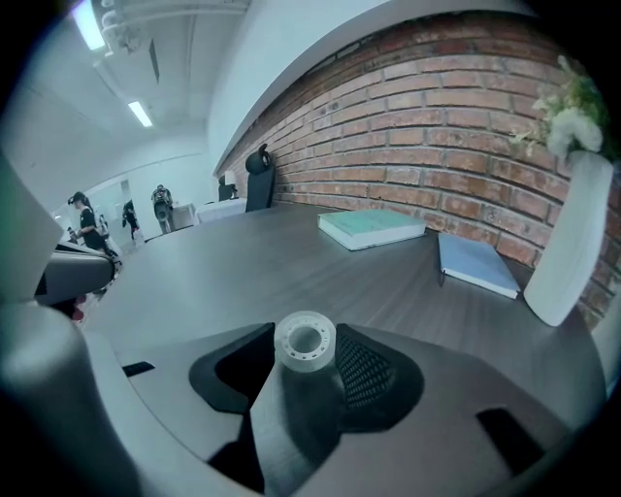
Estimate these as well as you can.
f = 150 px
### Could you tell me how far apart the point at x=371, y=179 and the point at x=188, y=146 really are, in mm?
4760 millimetres.

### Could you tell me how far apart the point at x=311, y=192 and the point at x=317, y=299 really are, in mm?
666 millimetres.

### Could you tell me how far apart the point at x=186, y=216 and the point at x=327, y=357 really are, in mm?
4711 millimetres.

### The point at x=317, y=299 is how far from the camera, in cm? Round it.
17 centimetres.

